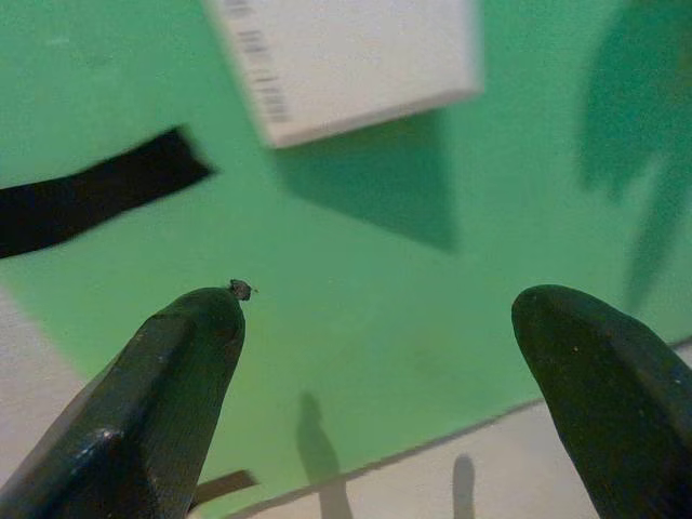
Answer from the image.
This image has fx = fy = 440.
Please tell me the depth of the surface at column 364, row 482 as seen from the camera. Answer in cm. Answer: Approx. 24.9 cm.
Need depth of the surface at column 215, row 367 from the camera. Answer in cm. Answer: Approx. 8.2 cm.
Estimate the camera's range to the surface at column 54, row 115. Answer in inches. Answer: Approx. 3.9 in.
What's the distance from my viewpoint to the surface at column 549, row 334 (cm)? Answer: Approx. 8.7 cm.
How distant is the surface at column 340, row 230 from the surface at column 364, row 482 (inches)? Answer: Approx. 7.0 in.
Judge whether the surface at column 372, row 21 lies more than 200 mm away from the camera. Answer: No.
